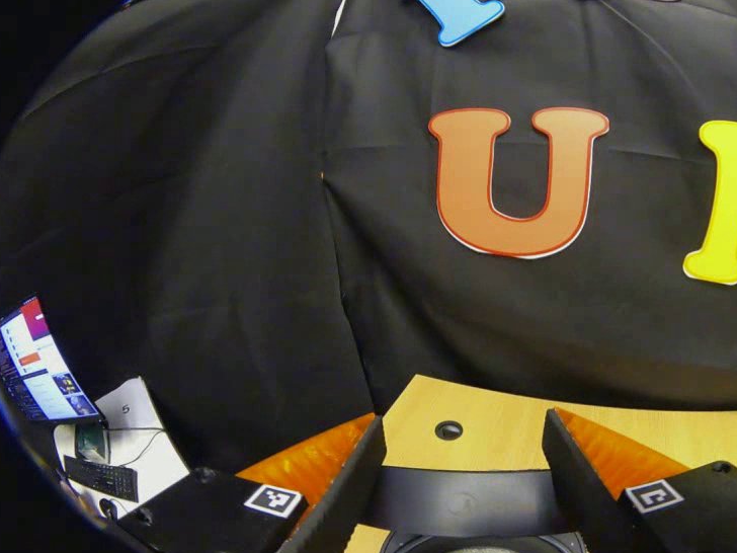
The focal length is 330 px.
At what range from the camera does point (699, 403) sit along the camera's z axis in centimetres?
31.5

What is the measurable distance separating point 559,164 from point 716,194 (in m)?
0.248

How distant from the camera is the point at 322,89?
25.13 inches

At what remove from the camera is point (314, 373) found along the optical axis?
2.652ft

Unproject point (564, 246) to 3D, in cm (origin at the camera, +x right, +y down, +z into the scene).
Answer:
(29.2, -5.5, 41.8)

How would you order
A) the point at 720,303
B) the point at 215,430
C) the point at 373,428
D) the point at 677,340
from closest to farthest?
the point at 373,428 < the point at 720,303 < the point at 677,340 < the point at 215,430

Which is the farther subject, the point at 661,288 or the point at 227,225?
the point at 227,225

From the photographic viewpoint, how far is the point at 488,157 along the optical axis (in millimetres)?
476

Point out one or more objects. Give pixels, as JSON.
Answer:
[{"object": "monitor", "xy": [34, 363]}]

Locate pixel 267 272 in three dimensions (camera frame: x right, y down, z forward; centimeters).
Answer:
(-22.8, -1.0, 69.6)

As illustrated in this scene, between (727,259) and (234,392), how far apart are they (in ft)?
3.404

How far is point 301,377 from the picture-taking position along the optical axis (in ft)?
2.608

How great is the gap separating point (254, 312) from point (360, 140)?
0.477 metres

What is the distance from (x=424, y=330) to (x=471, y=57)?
65.6 cm

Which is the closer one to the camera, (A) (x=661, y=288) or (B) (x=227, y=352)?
(A) (x=661, y=288)

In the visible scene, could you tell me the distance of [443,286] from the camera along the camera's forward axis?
0.589 m

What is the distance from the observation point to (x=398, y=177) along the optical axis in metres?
0.602

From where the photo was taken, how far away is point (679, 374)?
1.057ft
